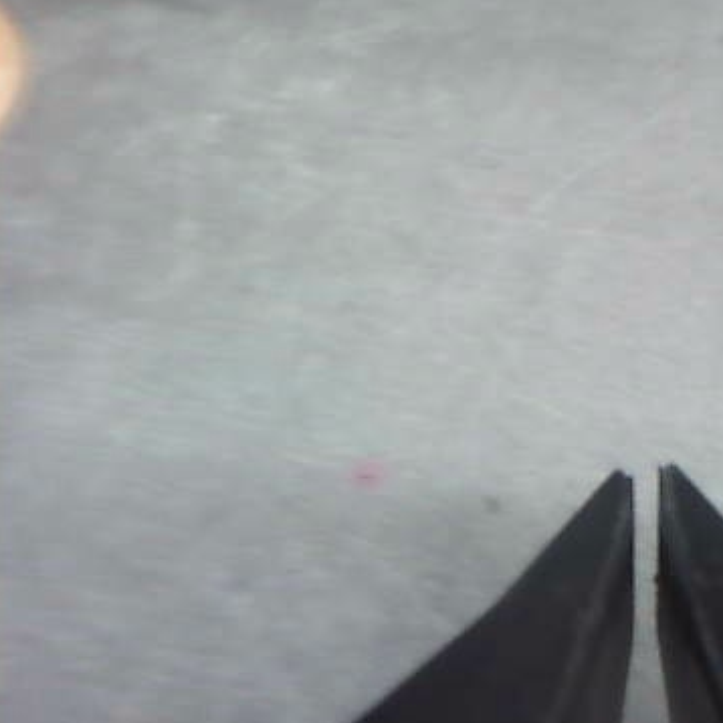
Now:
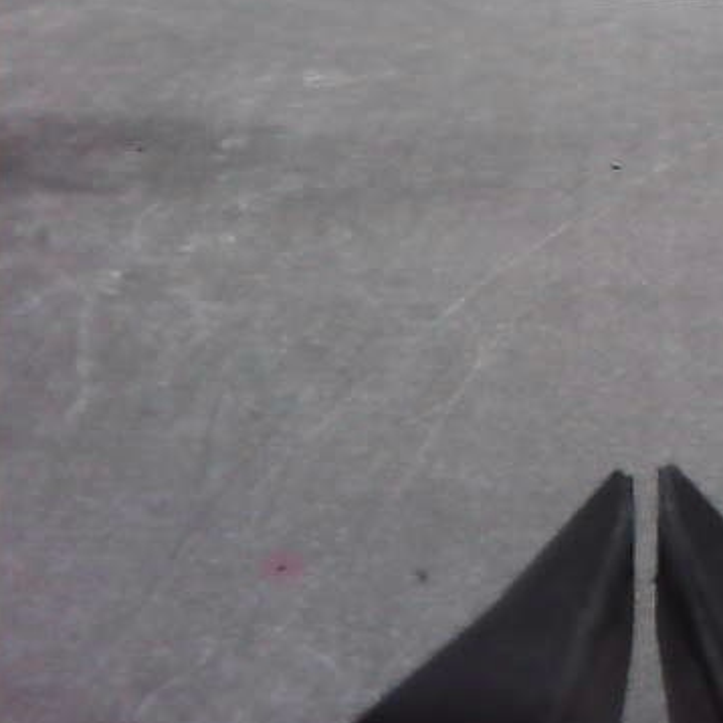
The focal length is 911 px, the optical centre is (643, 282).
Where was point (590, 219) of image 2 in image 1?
[691, 105]
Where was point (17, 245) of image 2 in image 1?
[117, 69]
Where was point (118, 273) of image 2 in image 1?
[215, 118]
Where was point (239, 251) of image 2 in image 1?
[335, 104]
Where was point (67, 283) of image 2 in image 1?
[168, 123]
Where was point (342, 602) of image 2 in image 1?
[420, 521]
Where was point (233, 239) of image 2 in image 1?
[329, 87]
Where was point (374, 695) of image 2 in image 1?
[444, 620]
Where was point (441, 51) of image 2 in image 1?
out of view
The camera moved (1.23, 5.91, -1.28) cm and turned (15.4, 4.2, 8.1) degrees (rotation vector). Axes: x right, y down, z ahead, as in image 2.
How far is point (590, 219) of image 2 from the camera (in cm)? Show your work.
Match in image 1: (691, 105)
Lens distortion: small
Corrected for the turn = (691, 105) rotated by (-15.4, -4.2, -8.1) degrees = (616, 351)
Parallax in y = 351 − 219 = 132 px
Pixels from centre = 351 − 282 = 69 px
Depth = (focal length × move down − pixels from centre × move ahead) / parallax = (911 × 5.91 − 69 × (-1.28)) / 132 = (5384.01 − (-88.32)) / 132 = 5472.33 / 132 = 41.5 cm
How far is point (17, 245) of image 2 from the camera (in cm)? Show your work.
Match in image 1: (117, 69)
Lens distortion: small
Corrected for the turn = (117, 69) rotated by (-15.4, -4.2, -8.1) degrees = (25, 396)
Parallax in y = 396 − 245 = 151 px
Pixels from centre = 396 − 282 = 114 px
Depth = (focal length × move down − pixels from centre × move ahead) / parallax = (911 × 5.91 − 114 × (-1.28)) / 151 = (5384.01 − (-145.92)) / 151 = 5529.93 / 151 = 36.6 cm
